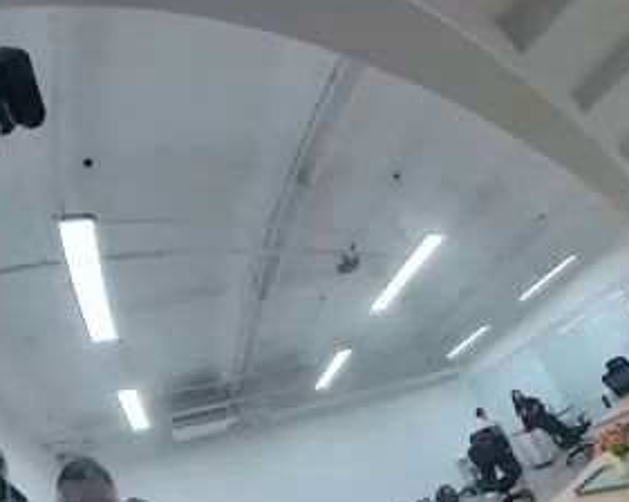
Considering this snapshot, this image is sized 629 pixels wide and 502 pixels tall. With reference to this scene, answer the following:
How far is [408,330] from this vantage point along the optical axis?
248.59 inches

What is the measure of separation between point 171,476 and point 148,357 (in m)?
2.106

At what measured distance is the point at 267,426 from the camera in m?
5.432

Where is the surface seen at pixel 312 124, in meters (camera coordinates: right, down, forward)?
(-0.042, -0.868, 2.487)

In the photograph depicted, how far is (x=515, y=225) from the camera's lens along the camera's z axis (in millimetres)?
4694

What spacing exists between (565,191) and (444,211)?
209.7cm

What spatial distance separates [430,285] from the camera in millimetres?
5383

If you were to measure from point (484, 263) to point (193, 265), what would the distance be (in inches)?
173.47

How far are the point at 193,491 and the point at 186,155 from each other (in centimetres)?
464.6

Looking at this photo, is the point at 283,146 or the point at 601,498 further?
the point at 283,146

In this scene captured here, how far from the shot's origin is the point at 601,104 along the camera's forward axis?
298.9 centimetres

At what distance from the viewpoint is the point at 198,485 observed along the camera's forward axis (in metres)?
4.565

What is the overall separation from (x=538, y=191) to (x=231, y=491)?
21.060ft

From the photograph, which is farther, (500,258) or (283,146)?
(500,258)

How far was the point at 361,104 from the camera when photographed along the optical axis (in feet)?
9.091

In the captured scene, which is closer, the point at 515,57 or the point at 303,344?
the point at 515,57

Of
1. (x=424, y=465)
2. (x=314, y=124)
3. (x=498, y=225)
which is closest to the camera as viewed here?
(x=314, y=124)

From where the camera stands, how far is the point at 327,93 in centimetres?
234.0

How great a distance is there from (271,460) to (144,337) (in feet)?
9.601

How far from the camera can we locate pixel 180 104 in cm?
230.3

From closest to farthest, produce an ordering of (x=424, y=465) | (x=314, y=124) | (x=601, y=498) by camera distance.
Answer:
(x=601, y=498), (x=314, y=124), (x=424, y=465)

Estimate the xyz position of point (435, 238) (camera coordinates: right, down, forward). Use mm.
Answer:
(1029, -143, 2913)

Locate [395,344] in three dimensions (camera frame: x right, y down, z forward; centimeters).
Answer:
(155.2, 181.7, 651.9)
